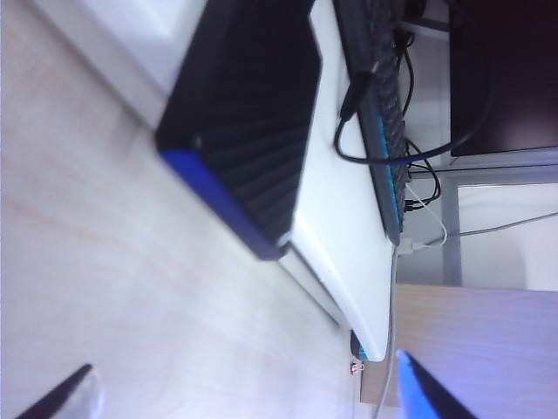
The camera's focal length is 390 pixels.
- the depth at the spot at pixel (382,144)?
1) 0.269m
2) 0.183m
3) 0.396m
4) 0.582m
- 3
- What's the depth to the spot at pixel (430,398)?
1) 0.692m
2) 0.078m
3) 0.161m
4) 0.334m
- 2
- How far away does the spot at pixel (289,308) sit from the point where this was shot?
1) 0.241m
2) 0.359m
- 2
